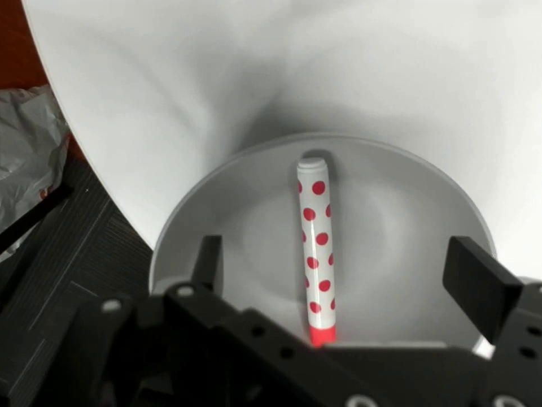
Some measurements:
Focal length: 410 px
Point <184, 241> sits 0.21m from the camera.
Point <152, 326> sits 0.11m from the camera.
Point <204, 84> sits 0.23m from the camera.
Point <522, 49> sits 0.23m from the camera.
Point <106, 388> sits 0.08m from the camera.
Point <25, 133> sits 0.83m from the camera.
